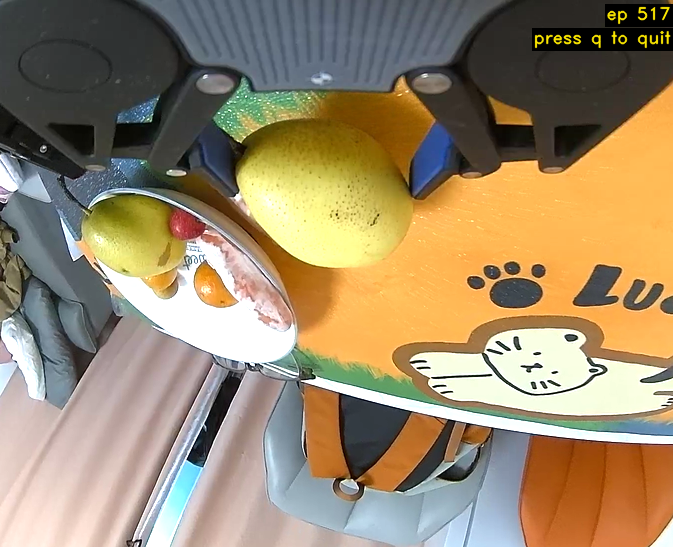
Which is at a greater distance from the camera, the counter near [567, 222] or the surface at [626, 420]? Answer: the surface at [626, 420]
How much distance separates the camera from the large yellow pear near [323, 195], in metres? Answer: about 0.123 m
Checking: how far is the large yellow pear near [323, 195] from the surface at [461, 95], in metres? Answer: about 0.068 m
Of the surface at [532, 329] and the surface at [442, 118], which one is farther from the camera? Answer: the surface at [532, 329]
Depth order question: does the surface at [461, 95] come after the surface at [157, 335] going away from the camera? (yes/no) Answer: no
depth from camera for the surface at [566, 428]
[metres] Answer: about 0.353 m
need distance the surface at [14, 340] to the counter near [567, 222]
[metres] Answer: about 2.192 m
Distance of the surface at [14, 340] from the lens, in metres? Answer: about 1.354 m
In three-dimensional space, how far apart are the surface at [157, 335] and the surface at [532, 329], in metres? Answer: about 1.875 m
